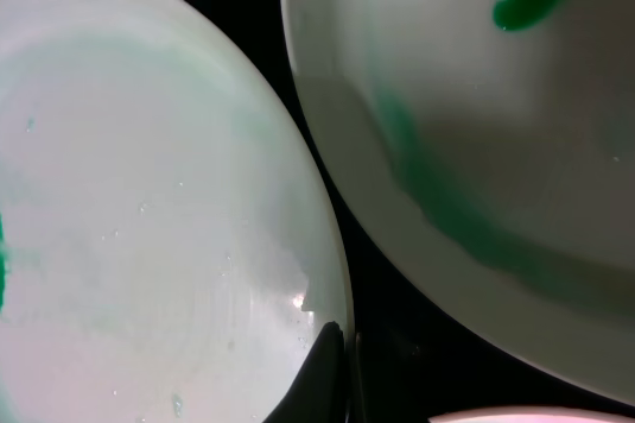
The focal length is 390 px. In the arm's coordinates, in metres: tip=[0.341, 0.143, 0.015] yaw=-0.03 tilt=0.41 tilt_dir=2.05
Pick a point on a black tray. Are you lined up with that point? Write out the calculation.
Black tray: pixel (440, 368)
Going straight down, the gripper lands at: (351, 331)
Offset right in the picture ≈ 0.025 m
Offset up in the picture ≈ -0.009 m
Picture right, in the arm's axes = (cos(yaw), sin(yaw)) = (cos(-0.03), sin(-0.03)) = (1.000, -0.030)
Picture up, in the arm's axes = (-sin(yaw), cos(yaw)) = (0.030, 1.000)
Move = offset right * picture right + offset up * picture up = 0.025 * (1.000, -0.030) + (-0.009) * (0.030, 1.000) = (0.025, -0.010) m
New position = tip + move = (0.341, 0.143) + (0.025, -0.010) = (0.366, 0.133) m
Length of the move = sqrt(0.025^2 + (-0.010)^2) = 0.027 m
Lined up (within 0.02 m)? 0.027 >= 0.02, so no
